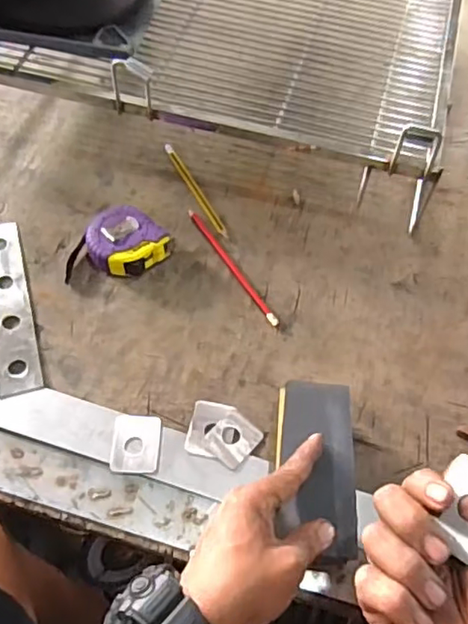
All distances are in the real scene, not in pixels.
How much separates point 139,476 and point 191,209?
29.8 centimetres

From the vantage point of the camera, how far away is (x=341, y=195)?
666mm

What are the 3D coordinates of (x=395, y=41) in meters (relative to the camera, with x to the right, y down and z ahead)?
(0.200, -0.334, 0.746)

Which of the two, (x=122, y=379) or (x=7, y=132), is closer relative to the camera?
(x=122, y=379)

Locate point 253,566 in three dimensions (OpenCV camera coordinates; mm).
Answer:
(12, 158, 363)

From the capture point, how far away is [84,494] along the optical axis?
0.480 meters

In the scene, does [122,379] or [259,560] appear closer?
[259,560]

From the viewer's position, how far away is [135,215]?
1.964ft

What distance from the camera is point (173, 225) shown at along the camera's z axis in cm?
63.7

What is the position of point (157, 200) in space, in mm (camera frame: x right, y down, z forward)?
(-84, -121, 659)

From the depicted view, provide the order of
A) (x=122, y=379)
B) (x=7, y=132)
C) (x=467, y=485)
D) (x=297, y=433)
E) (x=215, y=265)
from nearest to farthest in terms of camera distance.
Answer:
(x=467, y=485)
(x=297, y=433)
(x=122, y=379)
(x=215, y=265)
(x=7, y=132)

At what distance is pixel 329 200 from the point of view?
2.179 ft

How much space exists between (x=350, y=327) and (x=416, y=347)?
0.216 ft

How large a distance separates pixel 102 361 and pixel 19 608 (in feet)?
0.692

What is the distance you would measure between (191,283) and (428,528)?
35.3 cm

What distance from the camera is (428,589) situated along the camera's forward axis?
0.307 m

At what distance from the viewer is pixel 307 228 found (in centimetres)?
64.6

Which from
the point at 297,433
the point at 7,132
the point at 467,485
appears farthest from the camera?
the point at 7,132

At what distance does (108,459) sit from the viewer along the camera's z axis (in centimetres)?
49.4

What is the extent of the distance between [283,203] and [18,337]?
31.2 centimetres

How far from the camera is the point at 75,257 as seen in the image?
610 mm

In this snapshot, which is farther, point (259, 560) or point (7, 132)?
point (7, 132)

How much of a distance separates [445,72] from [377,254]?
20.7cm
